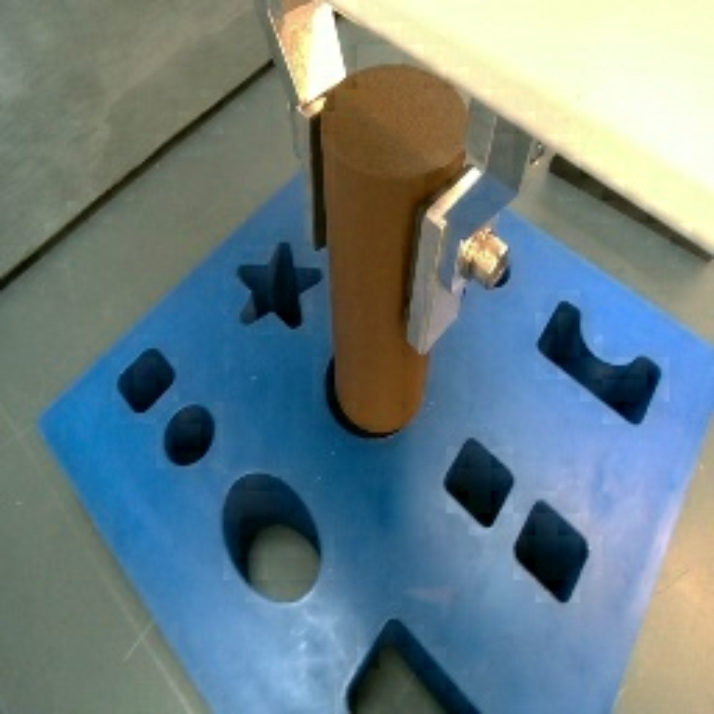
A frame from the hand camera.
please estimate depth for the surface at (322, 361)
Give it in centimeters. Looks like 20.6 cm.
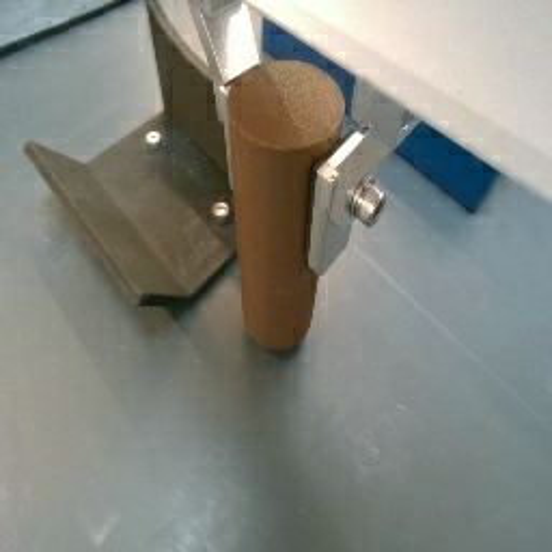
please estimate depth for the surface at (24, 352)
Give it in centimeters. Looks like 18.7 cm.
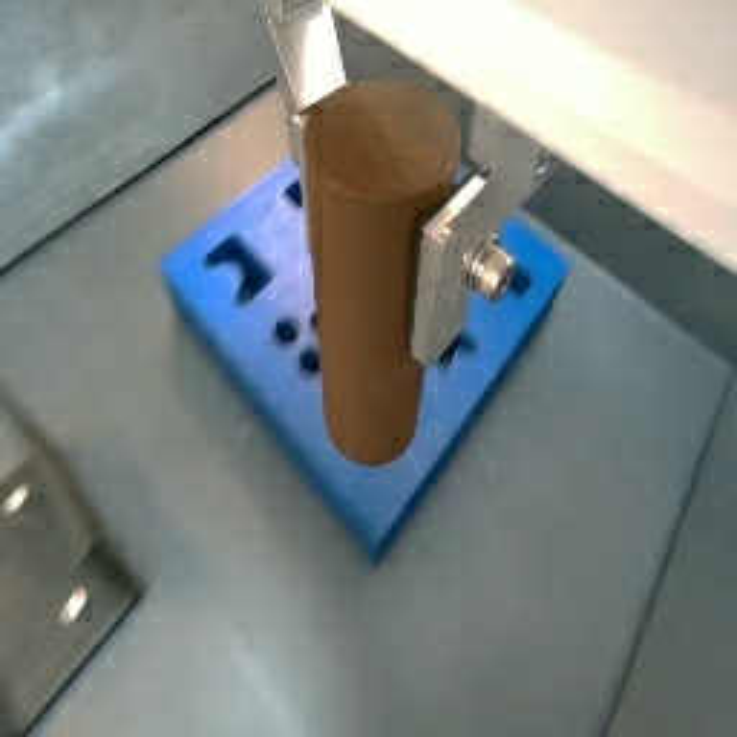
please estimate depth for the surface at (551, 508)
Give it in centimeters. Looks like 32.3 cm.
